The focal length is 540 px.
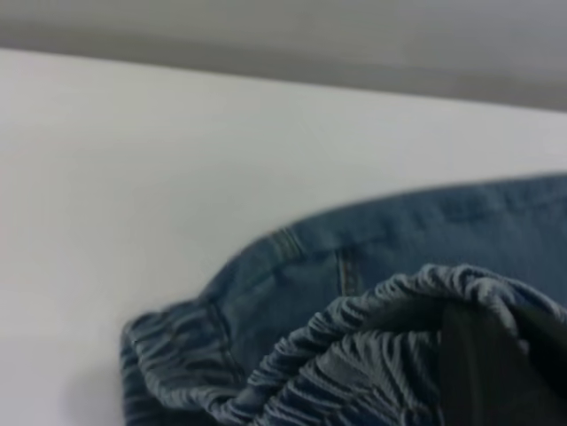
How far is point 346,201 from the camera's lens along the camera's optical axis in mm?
335

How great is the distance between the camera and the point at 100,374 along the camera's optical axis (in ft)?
0.864

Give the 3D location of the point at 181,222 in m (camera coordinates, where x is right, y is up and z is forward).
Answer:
(-0.061, -0.002, 0.304)

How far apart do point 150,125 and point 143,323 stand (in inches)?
4.67

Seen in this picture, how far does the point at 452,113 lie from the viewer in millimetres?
384

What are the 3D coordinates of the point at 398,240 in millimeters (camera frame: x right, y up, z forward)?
(67, -13, 335)

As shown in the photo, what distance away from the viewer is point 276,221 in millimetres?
318

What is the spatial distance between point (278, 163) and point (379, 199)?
0.221ft

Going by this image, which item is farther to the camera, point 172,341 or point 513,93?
point 513,93

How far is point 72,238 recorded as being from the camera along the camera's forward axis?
287 mm

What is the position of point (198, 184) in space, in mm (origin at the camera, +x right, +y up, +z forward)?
(-53, 21, 316)

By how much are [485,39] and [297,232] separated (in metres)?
0.215

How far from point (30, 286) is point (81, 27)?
0.602 feet

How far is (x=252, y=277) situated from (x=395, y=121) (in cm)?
15.1

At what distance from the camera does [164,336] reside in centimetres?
27.8

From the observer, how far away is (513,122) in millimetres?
392

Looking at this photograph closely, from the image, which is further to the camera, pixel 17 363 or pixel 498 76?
pixel 498 76

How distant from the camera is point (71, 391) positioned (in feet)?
0.844

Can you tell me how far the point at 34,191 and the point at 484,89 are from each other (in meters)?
0.350

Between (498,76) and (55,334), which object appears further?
(498,76)

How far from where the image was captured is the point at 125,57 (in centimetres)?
38.4
